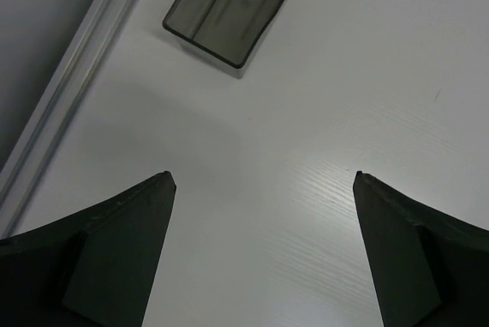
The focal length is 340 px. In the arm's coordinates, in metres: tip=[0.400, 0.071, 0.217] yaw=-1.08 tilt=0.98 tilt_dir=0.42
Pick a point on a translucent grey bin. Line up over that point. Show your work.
Translucent grey bin: pixel (221, 14)
Where the gripper would land: (250, 177)
Offset right in the image: about -0.030 m
Offset up in the image: about 0.173 m
Image right, in the arm's axes = (cos(yaw), sin(yaw)) = (cos(-1.08), sin(-1.08)) = (0.471, -0.882)
Image up, in the arm's axes = (-sin(yaw), cos(yaw)) = (0.882, 0.471)
Move = offset right * image right + offset up * image up = -0.030 * (0.471, -0.882) + 0.173 * (0.882, 0.471) = (0.138, 0.108) m
Target = tip + move = (0.400, 0.071) + (0.138, 0.108) = (0.538, 0.179) m
Distance to move = sqrt(0.138^2 + 0.108^2) = 0.175 m
Lined up already (within 0.02 m)? 0.175 >= 0.02, so no
